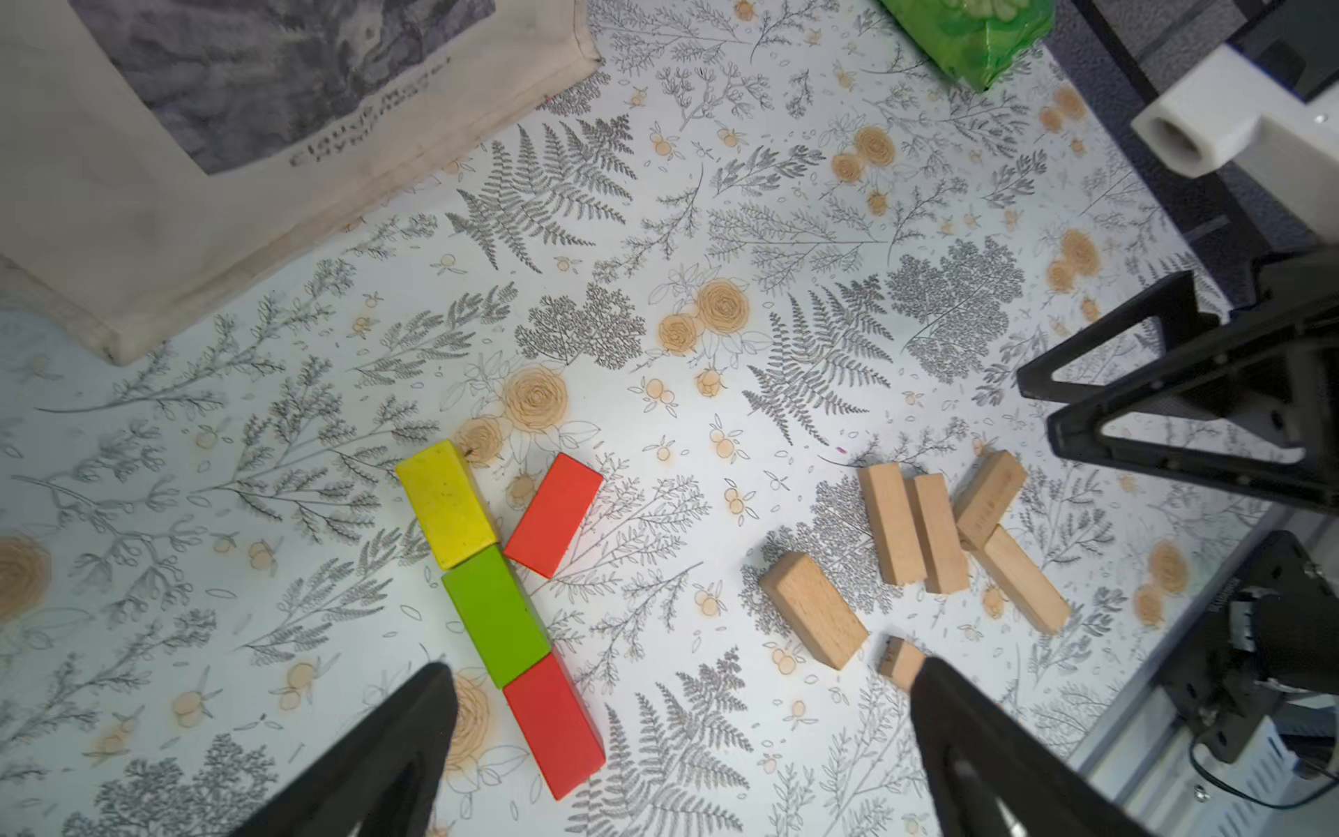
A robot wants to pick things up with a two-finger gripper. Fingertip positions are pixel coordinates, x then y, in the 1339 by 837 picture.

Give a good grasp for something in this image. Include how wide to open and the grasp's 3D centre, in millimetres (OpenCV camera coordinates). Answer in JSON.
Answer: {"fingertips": [[776, 638], [831, 576]], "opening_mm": 52, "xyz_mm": [81, 113, 298]}

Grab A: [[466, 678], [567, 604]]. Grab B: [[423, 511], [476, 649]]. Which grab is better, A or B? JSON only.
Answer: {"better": "A", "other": "too_narrow"}

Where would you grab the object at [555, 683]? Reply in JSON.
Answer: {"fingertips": [[419, 617], [581, 604]]}

